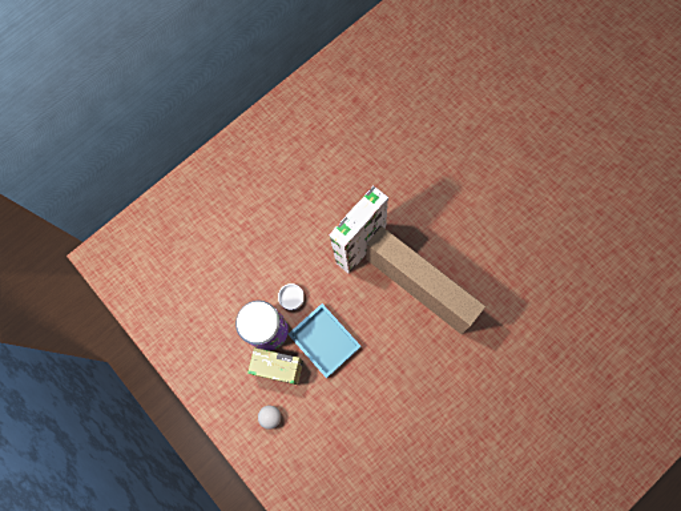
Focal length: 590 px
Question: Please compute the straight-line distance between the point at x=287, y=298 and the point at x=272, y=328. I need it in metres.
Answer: 0.126

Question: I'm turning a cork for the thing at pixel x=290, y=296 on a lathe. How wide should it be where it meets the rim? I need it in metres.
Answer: 0.044

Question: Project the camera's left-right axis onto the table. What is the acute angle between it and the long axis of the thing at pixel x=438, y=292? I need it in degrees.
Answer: 40

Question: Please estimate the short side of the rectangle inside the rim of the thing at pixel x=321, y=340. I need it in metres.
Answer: 0.072

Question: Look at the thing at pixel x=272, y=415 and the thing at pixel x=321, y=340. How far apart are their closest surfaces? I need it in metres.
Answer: 0.097

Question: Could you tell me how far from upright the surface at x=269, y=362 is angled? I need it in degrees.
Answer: 90

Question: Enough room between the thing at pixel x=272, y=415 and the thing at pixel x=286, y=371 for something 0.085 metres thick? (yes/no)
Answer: no

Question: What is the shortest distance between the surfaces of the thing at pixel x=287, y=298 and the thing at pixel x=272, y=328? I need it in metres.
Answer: 0.013

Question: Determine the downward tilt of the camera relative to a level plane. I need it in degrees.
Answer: 75

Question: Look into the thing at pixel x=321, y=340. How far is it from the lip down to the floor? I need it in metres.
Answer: 0.016

